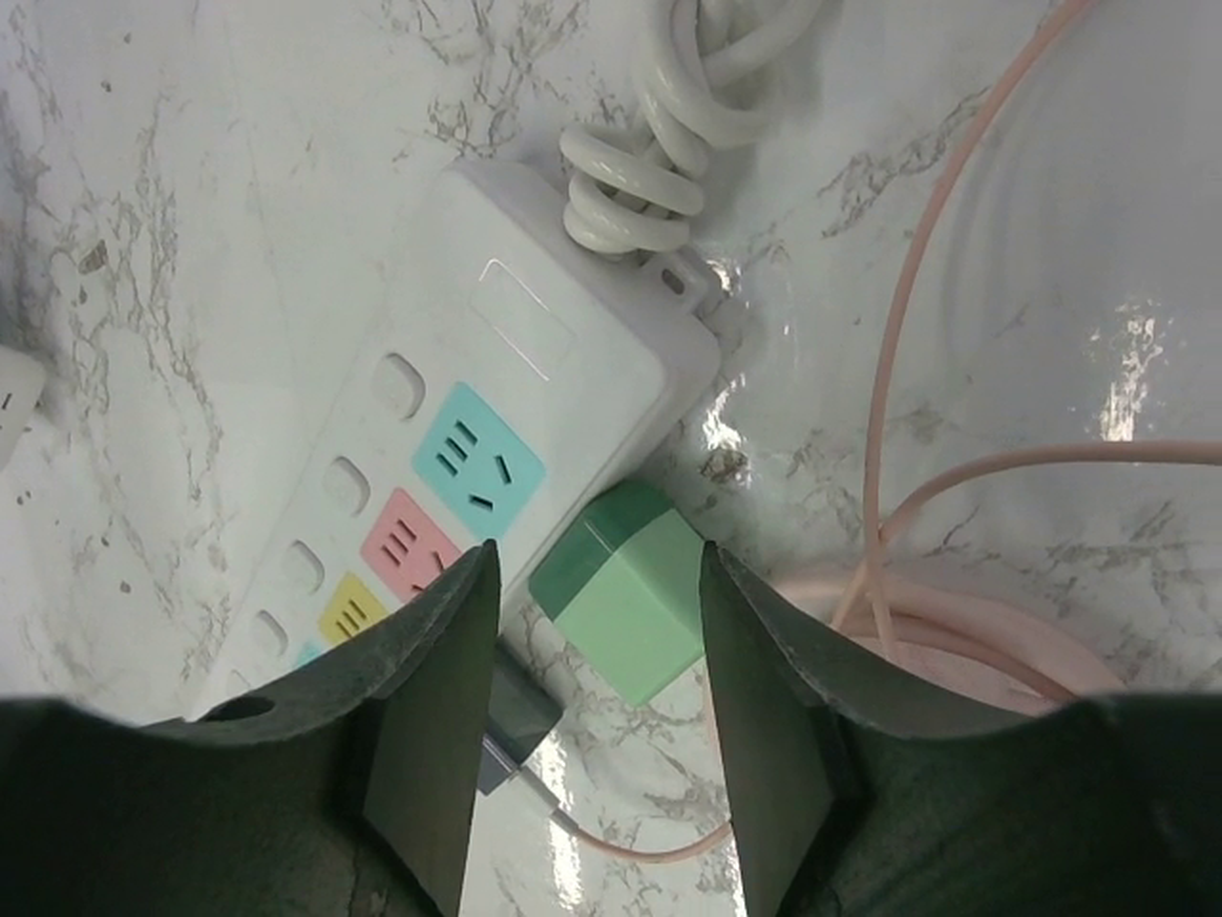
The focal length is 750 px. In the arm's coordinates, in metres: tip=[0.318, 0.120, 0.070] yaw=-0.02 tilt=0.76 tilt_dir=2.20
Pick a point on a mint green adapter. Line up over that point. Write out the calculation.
Mint green adapter: at (617, 583)
Going straight down, the gripper lands at: (709, 484)
Offset right in the image ≈ -0.011 m
Offset up in the image ≈ -0.018 m
Image right, in the arm's axes = (cos(yaw), sin(yaw)) = (cos(-0.02), sin(-0.02)) = (1.000, -0.020)
Image up, in the arm's axes = (-sin(yaw), cos(yaw)) = (0.020, 1.000)
Move = offset right · image right + offset up · image up = -0.011 · (1.000, -0.020) + (-0.018) · (0.020, 1.000) = (-0.011, -0.018) m
Goal = tip + move = (0.318, 0.120) + (-0.011, -0.018) = (0.307, 0.102) m
Length of the move = √((-0.011)² + (-0.018)²) = 0.021 m
Lined up to begin with (within 0.02 m)? 0.021 ≥ 0.02, so no
